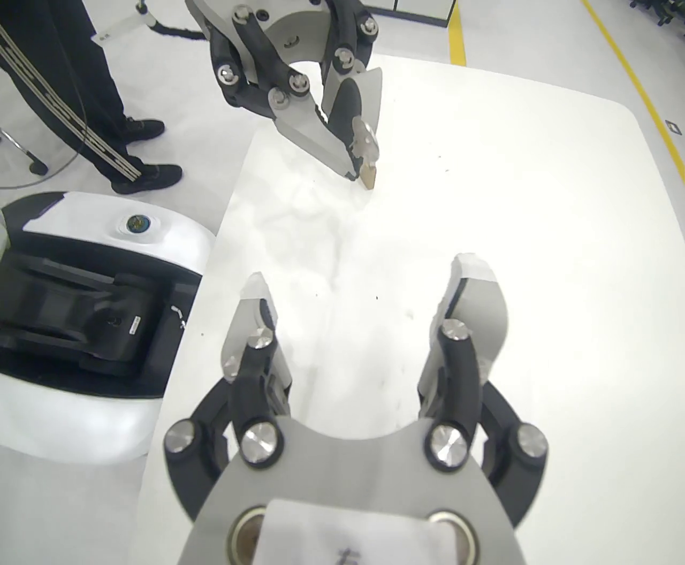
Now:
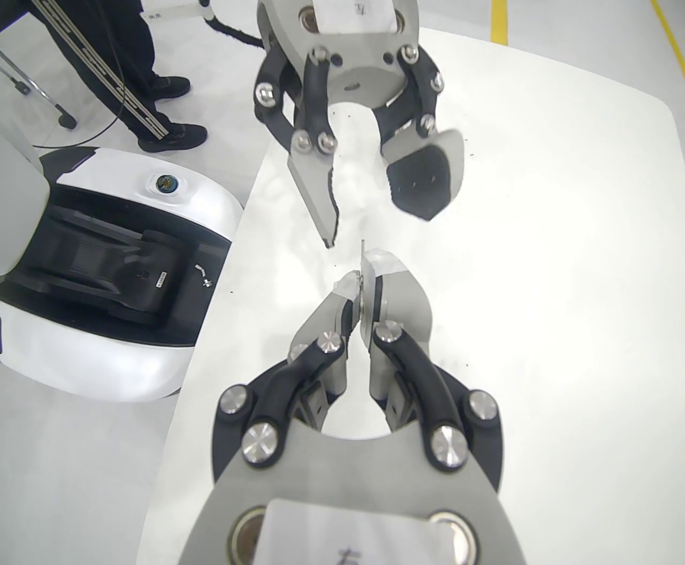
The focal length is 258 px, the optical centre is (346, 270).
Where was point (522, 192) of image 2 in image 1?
[500, 201]
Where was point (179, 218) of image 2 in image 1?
[151, 258]
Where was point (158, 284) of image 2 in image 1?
[132, 331]
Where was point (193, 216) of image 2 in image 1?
[166, 255]
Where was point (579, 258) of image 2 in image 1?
[567, 261]
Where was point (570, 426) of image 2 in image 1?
[588, 443]
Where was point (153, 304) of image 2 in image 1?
[126, 352]
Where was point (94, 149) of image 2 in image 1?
[62, 193]
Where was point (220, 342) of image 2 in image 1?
[192, 392]
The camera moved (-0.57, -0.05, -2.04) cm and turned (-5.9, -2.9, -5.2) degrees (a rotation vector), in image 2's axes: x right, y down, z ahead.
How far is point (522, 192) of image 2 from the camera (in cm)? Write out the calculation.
In image 1: (500, 201)
Lens distortion: small
Without the rotation = (500, 201) rotated by (5.9, 2.9, 5.2) degrees = (531, 185)
Parallax in x = 531 - 522 = 9 px, too small to triangulate
Depth ≈ 30.1 cm
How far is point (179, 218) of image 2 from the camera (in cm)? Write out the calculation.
In image 1: (151, 258)
Lens distortion: too large to triangulate
Depth ≈ 59.2 cm
